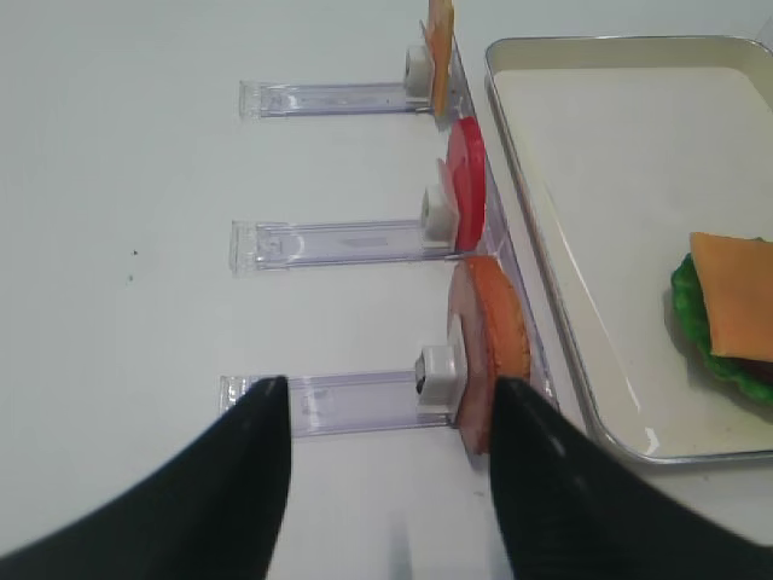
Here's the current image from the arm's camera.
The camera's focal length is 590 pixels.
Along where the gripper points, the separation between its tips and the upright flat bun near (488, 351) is 12.7 cm.
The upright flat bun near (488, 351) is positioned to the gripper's right.
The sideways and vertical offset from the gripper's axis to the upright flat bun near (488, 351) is 4.5 cm to the right and 6.2 cm down.
